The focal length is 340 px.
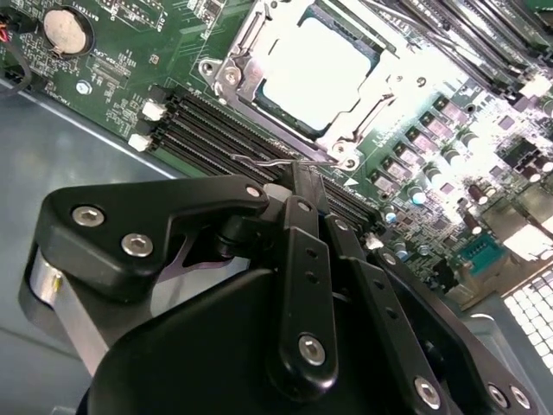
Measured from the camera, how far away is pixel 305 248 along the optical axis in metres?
0.10

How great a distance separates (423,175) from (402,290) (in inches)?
4.44

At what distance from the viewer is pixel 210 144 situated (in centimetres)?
19.7

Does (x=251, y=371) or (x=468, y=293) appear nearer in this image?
(x=251, y=371)

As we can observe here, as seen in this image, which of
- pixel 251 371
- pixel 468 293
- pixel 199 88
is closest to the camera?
pixel 251 371

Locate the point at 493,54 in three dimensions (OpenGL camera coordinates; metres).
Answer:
(0.105, 0.072, -0.163)

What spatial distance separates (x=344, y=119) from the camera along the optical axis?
0.593ft

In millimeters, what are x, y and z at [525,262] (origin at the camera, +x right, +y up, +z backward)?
(148, -34, -200)

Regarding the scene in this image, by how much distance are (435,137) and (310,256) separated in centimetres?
13.3

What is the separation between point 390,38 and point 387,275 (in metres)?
0.12

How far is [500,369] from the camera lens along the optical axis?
0.09 metres

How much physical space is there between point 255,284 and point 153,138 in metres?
0.13

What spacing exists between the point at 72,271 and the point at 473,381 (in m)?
0.10

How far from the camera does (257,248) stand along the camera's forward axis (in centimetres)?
11.5

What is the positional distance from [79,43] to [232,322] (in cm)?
16.7

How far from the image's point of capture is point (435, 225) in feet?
0.72

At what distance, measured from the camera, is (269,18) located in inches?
6.21

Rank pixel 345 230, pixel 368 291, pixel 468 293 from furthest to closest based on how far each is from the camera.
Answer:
pixel 468 293, pixel 345 230, pixel 368 291

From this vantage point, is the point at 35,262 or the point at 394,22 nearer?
the point at 35,262

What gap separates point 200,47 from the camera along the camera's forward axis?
17.1 cm

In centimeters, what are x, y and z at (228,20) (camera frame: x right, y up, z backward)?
(-2.3, 8.9, -16.4)

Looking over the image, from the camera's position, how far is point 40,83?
18.4 cm

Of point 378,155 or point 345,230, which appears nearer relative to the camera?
point 345,230
